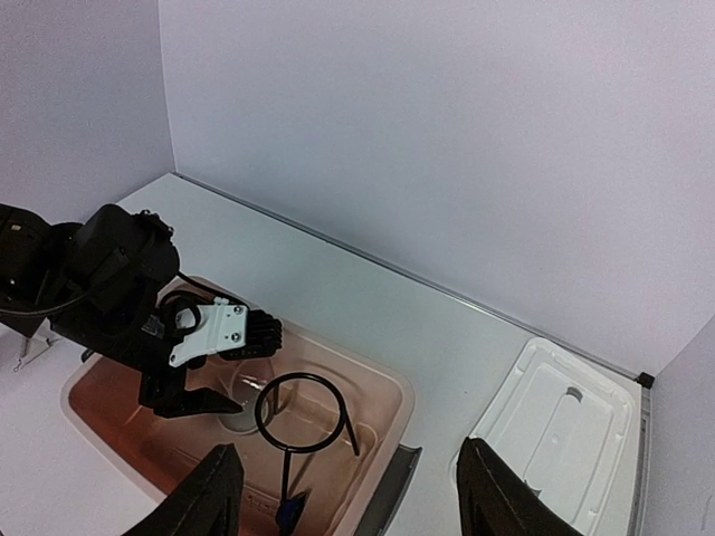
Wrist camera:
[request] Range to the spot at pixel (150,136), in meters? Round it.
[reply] 0.78 meters.
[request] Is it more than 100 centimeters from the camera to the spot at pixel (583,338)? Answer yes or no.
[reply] No.
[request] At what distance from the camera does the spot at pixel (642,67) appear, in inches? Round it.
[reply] 13 inches.
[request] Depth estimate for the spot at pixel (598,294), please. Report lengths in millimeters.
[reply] 515 millimeters.
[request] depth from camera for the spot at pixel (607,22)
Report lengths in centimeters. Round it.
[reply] 31 centimeters.
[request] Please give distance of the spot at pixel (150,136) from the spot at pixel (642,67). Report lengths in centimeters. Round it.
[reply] 94 centimeters.
